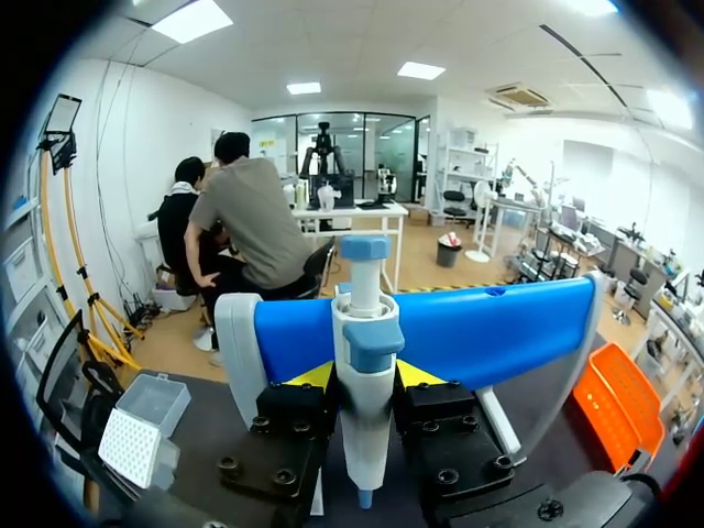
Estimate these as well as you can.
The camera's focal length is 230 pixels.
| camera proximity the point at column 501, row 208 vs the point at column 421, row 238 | the point at column 501, row 208 |
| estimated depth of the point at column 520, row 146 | 3.74 m |
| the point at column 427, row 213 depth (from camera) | 3.82 m |
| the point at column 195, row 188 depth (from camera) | 1.07 m |
